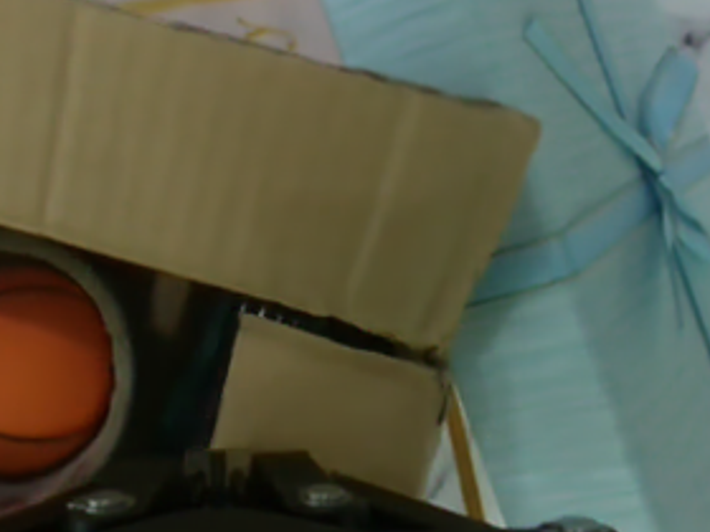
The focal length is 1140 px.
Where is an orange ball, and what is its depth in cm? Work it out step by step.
Location: (11, 368)
Edges: (1, 270), (22, 477)
Apparent size = sqrt((22 - 1)^2 + (477 - 270)^2) = 208 px
Physical size ≈ 5.9 cm
Depth = focal length * physical size / apparent size = 1140 * 5.9 / 208 = 32.3 cm
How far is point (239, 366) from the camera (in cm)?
23.4
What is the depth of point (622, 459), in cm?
22.6
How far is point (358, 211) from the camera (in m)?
0.221
